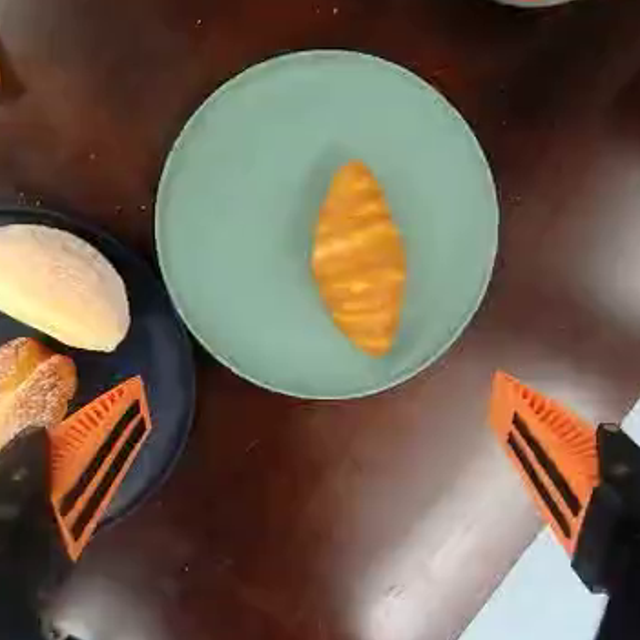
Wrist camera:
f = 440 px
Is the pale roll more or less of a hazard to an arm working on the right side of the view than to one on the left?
less
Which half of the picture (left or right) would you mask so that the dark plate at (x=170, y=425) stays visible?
right
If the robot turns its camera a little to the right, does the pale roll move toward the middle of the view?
no
